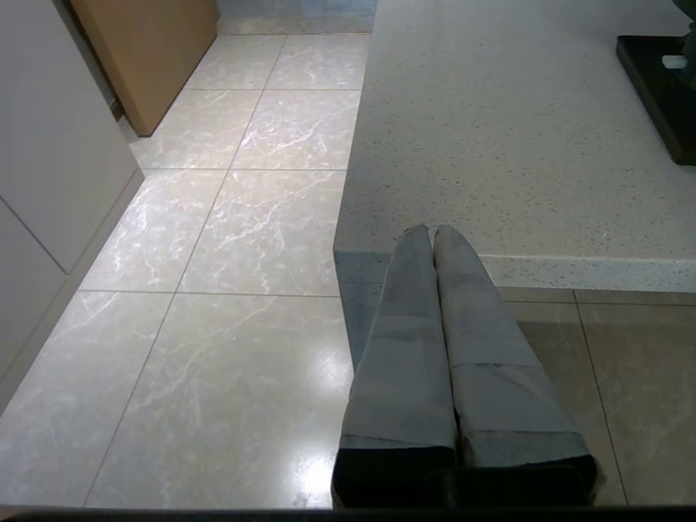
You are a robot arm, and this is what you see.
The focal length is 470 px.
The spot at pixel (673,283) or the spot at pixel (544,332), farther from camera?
spot at pixel (544,332)
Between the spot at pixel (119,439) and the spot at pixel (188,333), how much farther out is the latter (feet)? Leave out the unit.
0.6
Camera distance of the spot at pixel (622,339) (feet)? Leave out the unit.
4.0
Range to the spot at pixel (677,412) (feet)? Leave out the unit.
3.5
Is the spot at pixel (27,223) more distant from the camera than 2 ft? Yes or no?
yes
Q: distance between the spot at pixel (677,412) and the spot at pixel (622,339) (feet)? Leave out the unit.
0.7
